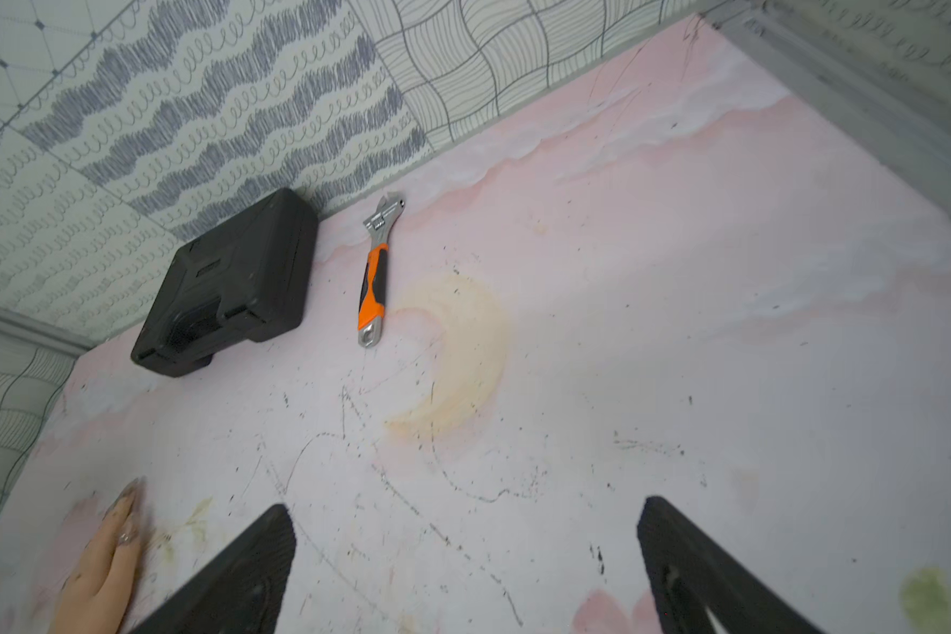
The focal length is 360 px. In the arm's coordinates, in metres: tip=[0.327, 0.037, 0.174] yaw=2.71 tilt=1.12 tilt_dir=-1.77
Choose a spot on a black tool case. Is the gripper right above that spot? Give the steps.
Black tool case: pixel (232, 292)
Going straight down, the gripper lands at: (578, 558)
Error right in the image ≈ -0.333 m
Error up in the image ≈ 0.242 m
Image right, in the arm's axes = (cos(yaw), sin(yaw)) = (cos(2.71), sin(2.71)) = (-0.908, 0.418)
Image up, in the arm's axes = (-sin(yaw), cos(yaw)) = (-0.418, -0.908)
Move = error right · image right + error up · image up = -0.333 · (-0.908, 0.418) + 0.242 · (-0.418, -0.908) = (0.201, -0.359) m
Goal = tip + move = (0.327, 0.037) + (0.201, -0.359) = (0.528, -0.322) m
Distance to move = √(0.201² + (-0.359)²) = 0.411 m
Lined up (within 0.02 m)? 0.411 ≥ 0.02, so no
